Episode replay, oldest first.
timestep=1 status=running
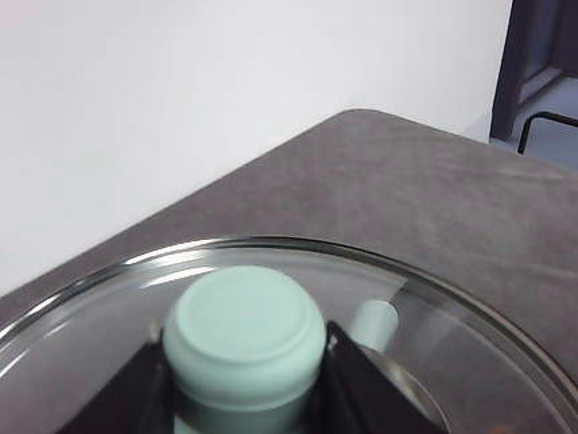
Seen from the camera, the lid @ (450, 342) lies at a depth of 16.0 cm.
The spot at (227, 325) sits 10.8 cm from the camera.
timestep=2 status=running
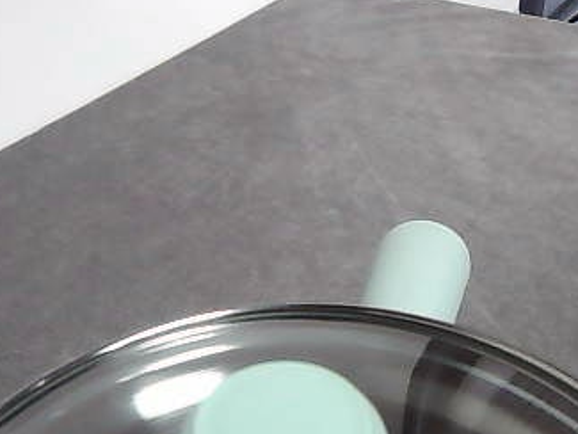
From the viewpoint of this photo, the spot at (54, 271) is 45.6 cm away.
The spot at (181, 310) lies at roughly 42.4 cm from the camera.
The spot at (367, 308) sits 19.2 cm from the camera.
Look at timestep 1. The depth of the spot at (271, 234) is 73.8 cm.
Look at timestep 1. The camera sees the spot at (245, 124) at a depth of 84.2 cm.
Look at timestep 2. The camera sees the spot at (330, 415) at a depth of 10.7 cm.
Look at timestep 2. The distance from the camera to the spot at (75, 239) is 48.0 cm.
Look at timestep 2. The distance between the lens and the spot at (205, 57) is 70.0 cm.
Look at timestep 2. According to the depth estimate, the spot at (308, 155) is 55.7 cm from the camera.
